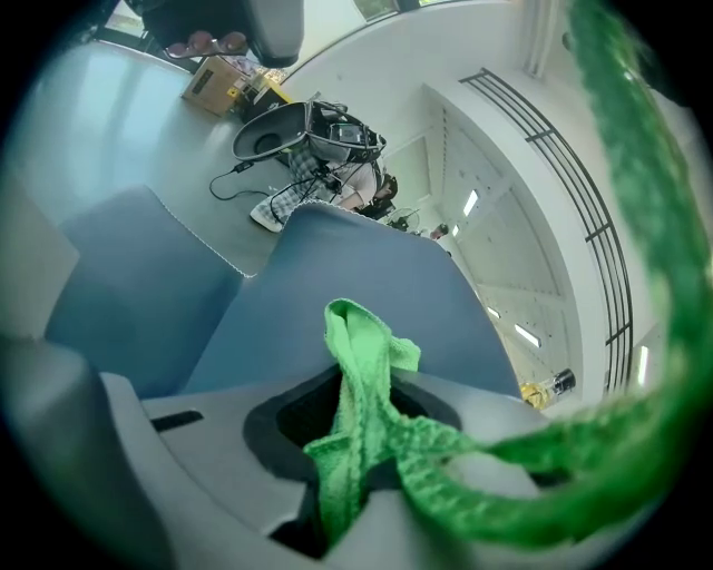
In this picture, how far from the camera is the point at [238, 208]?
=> Roughly 0.953 m.
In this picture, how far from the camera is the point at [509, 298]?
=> Roughly 3.345 m.
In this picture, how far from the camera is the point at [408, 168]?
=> Roughly 3.813 m.
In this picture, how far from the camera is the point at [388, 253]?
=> Roughly 0.217 m.
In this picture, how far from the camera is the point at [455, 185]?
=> Roughly 3.760 m.
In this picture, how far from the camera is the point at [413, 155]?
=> Roughly 3.387 m.
